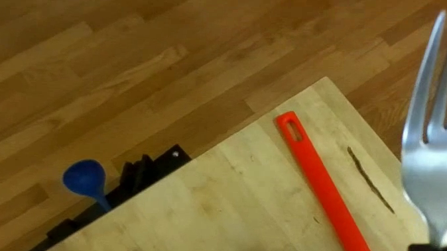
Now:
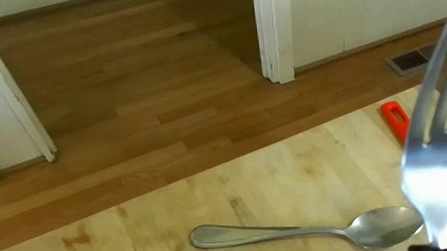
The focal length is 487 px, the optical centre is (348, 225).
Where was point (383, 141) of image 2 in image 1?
[281, 162]
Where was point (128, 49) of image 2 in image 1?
out of view
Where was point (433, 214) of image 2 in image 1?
moved
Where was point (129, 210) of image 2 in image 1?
out of view
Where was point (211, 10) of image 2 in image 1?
out of view
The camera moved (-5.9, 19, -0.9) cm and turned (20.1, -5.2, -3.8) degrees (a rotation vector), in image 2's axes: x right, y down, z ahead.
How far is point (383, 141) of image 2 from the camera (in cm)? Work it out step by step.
In image 1: (281, 162)
Lens distortion: small
With the camera's turn undone = (281, 162) rotated by (-20.1, 5.2, 3.8) degrees = (324, 332)
Shift in y = 332 - 141 = 191 px
Pixels from centre = 332 - 225 = 107 px
Depth = (focal length * move down - pixels from centre * move ahead) / shift = (487 * 19 - 107 * (-0.9)) / 191 = (9253 - (-96.3)) / 191 = 9349.3 / 191 = 48.9 cm
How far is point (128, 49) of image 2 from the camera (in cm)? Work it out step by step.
In image 1: out of view, so can't triangulate
Depth ≈ 204.2 cm
